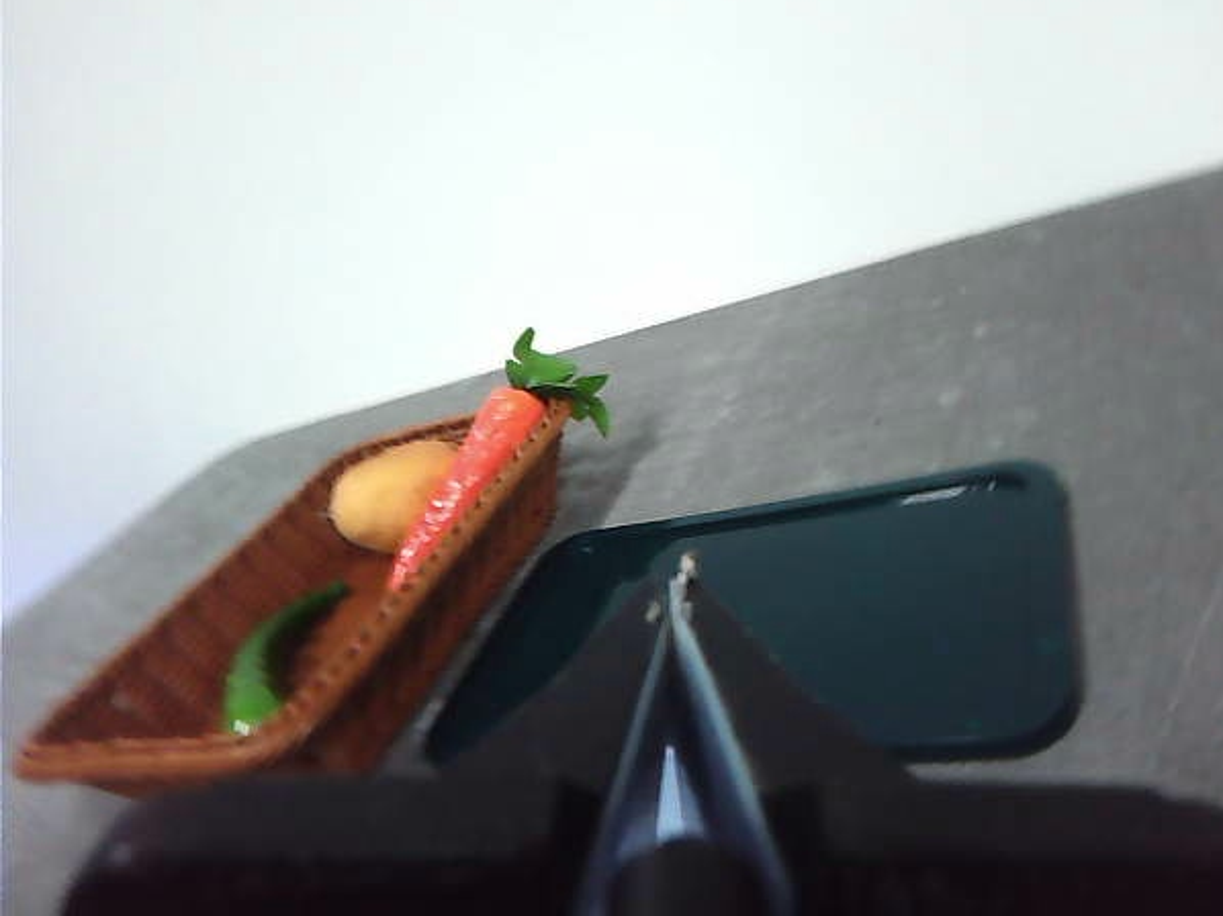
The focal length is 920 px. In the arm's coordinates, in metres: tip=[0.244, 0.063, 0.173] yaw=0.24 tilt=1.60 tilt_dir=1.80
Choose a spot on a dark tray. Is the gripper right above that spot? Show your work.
Dark tray: pixel (923, 589)
Where the gripper would land: below the picture
Offset right in the picture ~ 0.055 m
Offset up in the picture ~ 0.200 m
Picture right, in the arm's axes = (cos(yaw), sin(yaw)) = (cos(0.24), sin(0.24)) = (0.971, 0.238)
Picture up, in the arm's axes = (-sin(yaw), cos(yaw)) = (-0.238, 0.971)
Move = offset right * picture right + offset up * picture up = 0.055 * (0.971, 0.238) + 0.200 * (-0.238, 0.971) = (0.006, 0.207) m
Goal = tip + move = (0.244, 0.063) + (0.006, 0.207) = (0.250, 0.270) m
Length of the move = sqrt(0.006**2 + 0.207**2) = 0.207 m
Lined up (within 0.02 m)? 0.207 >= 0.02, so no
